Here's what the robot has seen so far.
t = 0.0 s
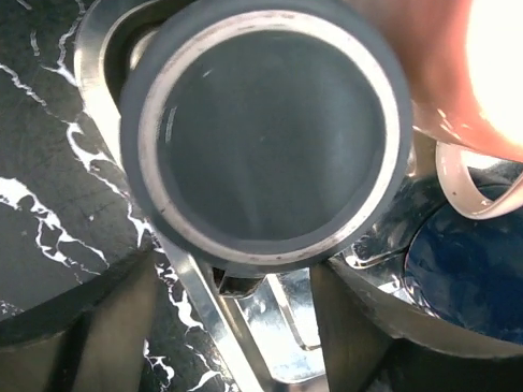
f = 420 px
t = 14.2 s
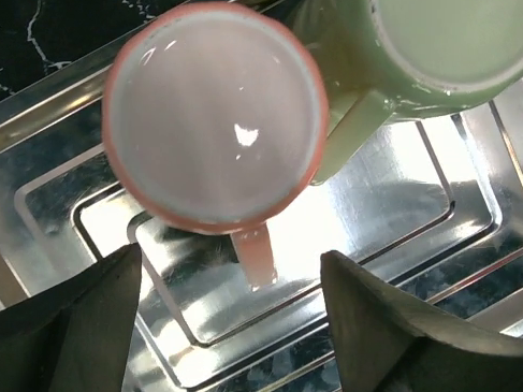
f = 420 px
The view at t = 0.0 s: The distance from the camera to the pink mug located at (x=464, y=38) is 109 millimeters.
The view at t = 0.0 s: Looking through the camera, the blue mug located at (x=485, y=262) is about 190 millimeters away.
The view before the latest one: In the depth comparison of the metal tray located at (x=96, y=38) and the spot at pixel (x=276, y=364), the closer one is the metal tray located at (x=96, y=38).
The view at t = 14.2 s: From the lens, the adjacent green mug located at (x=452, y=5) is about 146 millimeters away.
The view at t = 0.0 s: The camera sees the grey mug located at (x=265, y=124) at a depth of 111 millimeters.
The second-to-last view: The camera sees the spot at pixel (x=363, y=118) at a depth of 113 millimeters.
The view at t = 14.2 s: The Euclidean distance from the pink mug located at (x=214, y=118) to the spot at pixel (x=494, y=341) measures 100 millimeters.
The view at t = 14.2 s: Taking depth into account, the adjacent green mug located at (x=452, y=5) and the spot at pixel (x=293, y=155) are 75 millimeters apart.
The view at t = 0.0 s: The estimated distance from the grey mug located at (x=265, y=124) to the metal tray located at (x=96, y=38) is 100 millimeters.
